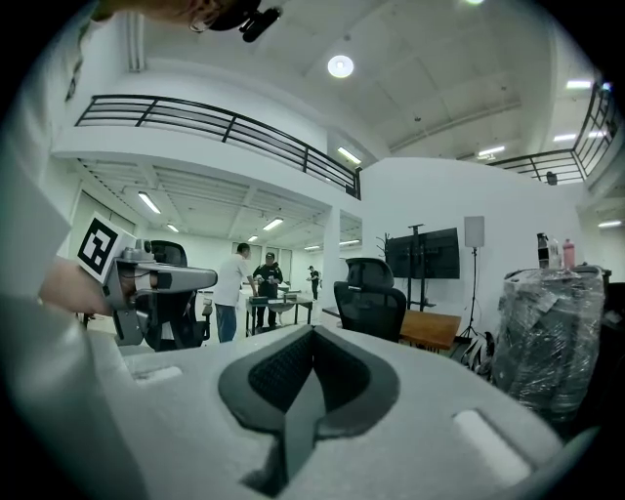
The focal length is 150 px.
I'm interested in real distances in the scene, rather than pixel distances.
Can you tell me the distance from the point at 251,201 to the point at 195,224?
296.0 centimetres

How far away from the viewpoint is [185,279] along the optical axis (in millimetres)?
142

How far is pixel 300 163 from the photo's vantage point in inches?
102.04

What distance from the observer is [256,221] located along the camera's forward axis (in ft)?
13.930

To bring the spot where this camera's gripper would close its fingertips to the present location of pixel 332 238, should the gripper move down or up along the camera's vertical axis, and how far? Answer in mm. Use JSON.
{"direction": "up", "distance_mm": 257}

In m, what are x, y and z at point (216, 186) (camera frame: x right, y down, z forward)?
(-1.854, -1.207, 2.361)

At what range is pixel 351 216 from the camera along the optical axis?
313.9 centimetres

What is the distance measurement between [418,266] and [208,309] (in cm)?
264.2

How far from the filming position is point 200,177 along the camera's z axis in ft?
6.739

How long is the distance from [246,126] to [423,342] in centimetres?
345.8

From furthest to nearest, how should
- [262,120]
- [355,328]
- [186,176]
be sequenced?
[262,120]
[186,176]
[355,328]

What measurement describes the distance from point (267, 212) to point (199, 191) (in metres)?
1.658

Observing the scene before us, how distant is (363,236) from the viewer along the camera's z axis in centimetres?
316.3

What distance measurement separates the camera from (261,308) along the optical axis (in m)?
2.771

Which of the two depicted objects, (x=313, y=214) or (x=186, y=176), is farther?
(x=313, y=214)

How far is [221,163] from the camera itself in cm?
165.0

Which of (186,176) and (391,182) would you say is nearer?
(186,176)

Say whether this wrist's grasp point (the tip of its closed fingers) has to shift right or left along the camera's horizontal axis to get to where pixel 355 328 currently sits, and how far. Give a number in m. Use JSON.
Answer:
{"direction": "right", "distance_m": 0.269}

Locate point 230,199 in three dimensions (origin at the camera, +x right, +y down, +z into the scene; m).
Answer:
(-1.835, -1.104, 2.902)

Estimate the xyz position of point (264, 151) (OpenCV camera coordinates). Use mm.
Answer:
(-895, -1745, 2270)

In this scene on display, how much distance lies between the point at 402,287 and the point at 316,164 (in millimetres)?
2822

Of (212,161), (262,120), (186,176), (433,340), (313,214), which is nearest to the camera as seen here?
(433,340)

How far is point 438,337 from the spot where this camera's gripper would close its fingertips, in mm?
903

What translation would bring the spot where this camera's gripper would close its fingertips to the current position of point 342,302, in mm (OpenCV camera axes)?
(189, 291, 822)

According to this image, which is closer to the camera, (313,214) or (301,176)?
(301,176)

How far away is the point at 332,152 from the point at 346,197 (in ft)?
11.033

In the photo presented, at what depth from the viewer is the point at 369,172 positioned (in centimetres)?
315.7
